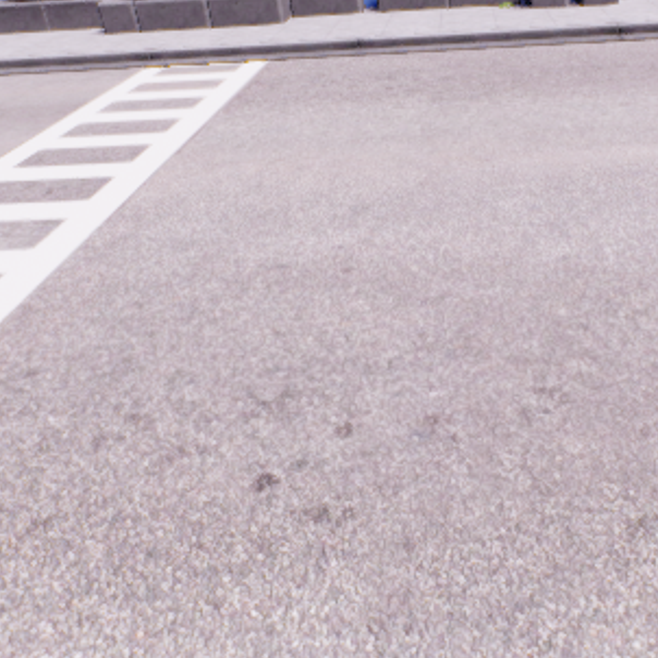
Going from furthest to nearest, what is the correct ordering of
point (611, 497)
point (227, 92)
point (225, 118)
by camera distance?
point (227, 92)
point (225, 118)
point (611, 497)

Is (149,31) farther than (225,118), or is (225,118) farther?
(149,31)

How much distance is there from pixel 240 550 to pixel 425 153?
22.4 feet

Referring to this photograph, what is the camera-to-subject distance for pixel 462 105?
1152 cm

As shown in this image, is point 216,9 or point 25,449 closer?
point 25,449

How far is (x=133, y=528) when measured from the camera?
4.72m

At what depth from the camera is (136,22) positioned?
19.3m

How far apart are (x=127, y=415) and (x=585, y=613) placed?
361 cm

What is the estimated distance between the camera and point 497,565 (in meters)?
4.01

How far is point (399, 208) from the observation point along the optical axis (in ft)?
27.2

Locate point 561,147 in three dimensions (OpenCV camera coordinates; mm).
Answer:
(3311, -2597, 9353)

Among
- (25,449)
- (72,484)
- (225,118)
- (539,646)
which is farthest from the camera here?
(225,118)

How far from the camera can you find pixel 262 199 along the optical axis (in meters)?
9.02

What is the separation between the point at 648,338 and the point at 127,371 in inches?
171

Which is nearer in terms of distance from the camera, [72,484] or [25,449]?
[72,484]

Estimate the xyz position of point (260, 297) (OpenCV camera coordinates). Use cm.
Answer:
(-62, -33, 693)

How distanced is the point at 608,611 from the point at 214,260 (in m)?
5.37

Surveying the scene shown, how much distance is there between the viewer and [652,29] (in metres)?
14.4

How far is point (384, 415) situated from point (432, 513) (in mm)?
997

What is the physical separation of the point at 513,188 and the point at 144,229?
449 centimetres

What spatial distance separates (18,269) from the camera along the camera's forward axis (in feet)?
26.8

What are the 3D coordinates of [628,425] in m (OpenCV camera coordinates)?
(2.12, 0.67, 4.72)

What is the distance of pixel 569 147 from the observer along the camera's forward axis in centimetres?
931
